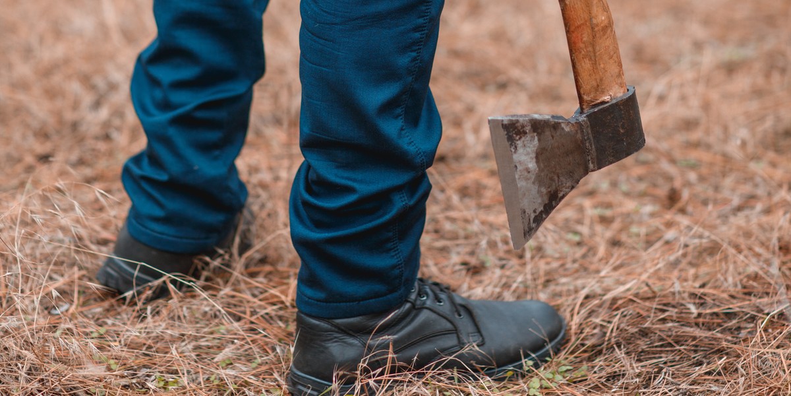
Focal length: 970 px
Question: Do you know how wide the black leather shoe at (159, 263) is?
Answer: Roughly 10.2 centimeters

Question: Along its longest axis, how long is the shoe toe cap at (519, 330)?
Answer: Roughly 9.9 centimeters

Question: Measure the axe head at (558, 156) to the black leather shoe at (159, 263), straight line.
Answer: Roughly 51.8 centimeters

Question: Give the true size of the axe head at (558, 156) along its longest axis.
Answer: Roughly 16.4 centimeters

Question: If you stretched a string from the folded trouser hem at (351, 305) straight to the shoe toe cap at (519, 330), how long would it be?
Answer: Roughly 21.8 centimeters

